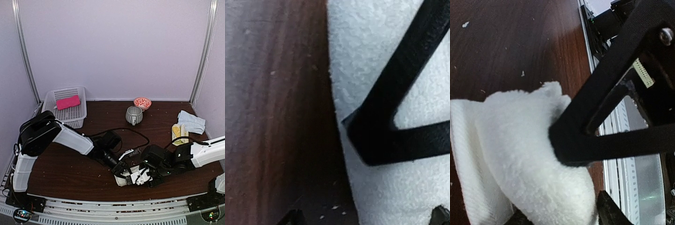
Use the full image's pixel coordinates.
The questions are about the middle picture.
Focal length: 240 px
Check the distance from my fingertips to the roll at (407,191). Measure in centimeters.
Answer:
2.4 cm
